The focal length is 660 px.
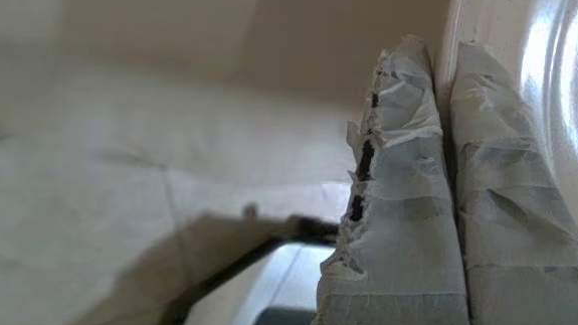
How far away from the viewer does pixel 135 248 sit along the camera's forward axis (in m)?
1.127

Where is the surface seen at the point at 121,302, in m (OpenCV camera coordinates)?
(-0.264, 0.223, 1.133)

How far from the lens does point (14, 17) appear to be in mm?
232

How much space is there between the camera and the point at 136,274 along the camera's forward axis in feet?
3.717

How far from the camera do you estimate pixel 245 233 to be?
116.2 cm

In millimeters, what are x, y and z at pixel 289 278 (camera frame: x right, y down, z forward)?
(5, 157, 928)

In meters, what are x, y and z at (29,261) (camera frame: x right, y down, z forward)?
(-0.393, 0.149, 1.096)

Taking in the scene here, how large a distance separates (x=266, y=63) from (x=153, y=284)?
3.123ft

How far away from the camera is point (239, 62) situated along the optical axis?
9.44 inches

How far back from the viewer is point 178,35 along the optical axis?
0.236 m

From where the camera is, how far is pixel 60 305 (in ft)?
3.655

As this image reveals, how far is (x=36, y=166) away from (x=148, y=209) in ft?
0.591

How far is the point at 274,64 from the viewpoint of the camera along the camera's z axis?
0.791 feet

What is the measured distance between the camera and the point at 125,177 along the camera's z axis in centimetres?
110.6

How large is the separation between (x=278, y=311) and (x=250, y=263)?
79 mm
